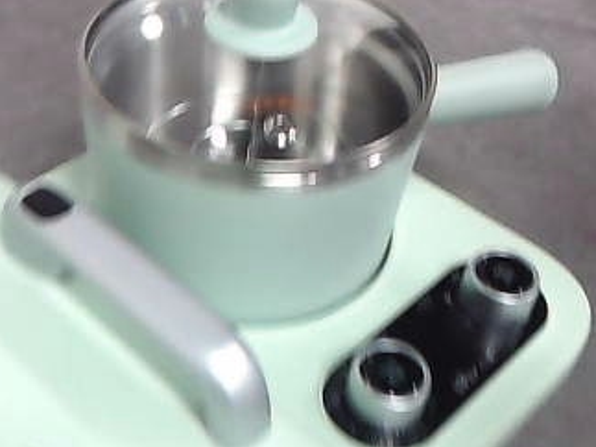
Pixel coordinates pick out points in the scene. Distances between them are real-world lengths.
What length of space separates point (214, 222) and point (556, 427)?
0.212m

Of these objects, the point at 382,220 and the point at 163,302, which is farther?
the point at 382,220

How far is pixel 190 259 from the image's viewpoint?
1.171 feet

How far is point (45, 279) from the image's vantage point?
347mm

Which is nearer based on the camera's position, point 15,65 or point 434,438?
point 434,438

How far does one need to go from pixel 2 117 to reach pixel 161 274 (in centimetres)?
31.9

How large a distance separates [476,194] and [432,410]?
0.231m

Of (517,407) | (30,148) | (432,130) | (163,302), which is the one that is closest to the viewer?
(163,302)

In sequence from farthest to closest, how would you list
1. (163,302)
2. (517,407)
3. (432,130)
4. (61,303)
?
(432,130) > (517,407) > (61,303) > (163,302)

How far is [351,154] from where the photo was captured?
1.100 feet

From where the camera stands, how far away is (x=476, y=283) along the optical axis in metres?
0.395

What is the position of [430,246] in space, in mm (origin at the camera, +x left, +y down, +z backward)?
(-67, 12, -434)

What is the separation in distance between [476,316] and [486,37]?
0.366 metres

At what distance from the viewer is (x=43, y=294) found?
0.343 meters

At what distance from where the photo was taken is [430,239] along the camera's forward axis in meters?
0.439

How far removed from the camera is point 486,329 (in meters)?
0.393

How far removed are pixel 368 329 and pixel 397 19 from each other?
5.75 inches

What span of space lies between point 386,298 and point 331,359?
4.9cm

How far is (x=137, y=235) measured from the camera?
1.196ft

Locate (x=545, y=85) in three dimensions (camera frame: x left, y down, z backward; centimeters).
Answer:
(-12.3, -6.8, -44.6)

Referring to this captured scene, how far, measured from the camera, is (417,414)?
1.124 feet

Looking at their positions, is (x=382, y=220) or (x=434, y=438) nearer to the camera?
(x=434, y=438)

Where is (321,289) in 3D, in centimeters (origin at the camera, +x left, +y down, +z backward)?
(-1.1, 3.0, -38.3)
